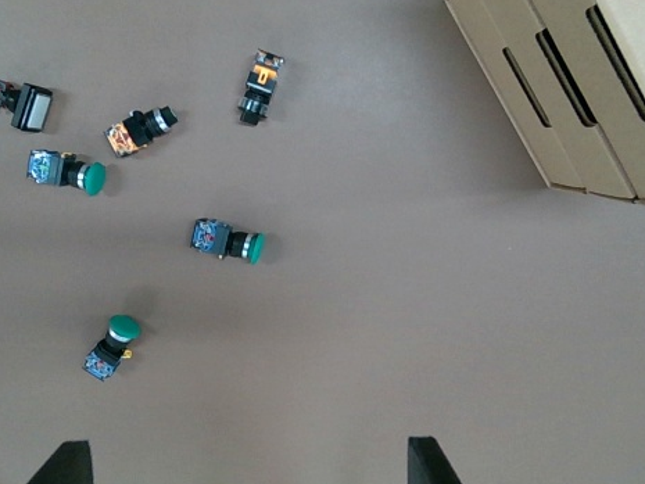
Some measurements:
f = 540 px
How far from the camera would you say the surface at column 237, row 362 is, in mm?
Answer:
661 mm.
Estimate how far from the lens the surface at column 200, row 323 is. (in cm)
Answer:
65.0 cm.
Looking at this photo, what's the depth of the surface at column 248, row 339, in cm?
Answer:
65.6 cm.
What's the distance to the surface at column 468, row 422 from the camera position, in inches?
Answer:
27.0 in.
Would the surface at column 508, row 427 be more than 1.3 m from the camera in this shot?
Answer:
No.
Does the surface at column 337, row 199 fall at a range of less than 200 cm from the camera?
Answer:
Yes.
